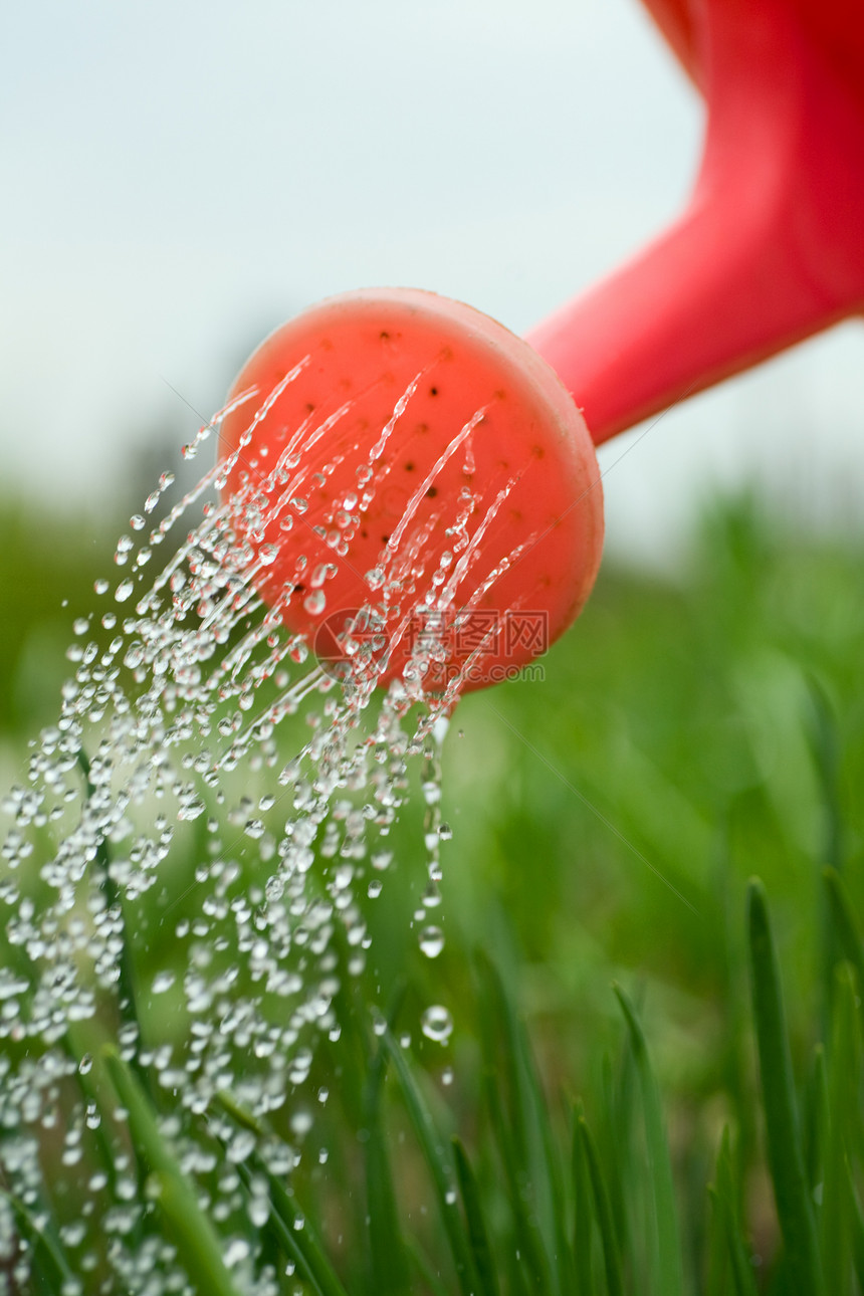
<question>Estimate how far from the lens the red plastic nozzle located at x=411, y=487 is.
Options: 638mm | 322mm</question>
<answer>322mm</answer>
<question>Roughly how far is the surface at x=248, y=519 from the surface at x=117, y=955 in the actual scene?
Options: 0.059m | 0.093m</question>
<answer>0.093m</answer>
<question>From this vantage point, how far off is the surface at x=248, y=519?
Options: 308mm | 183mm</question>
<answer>308mm</answer>
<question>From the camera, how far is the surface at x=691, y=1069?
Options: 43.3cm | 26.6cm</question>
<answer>43.3cm</answer>
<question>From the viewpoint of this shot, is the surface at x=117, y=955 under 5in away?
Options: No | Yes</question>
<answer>No</answer>
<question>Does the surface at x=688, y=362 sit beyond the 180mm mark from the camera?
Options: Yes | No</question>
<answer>Yes</answer>
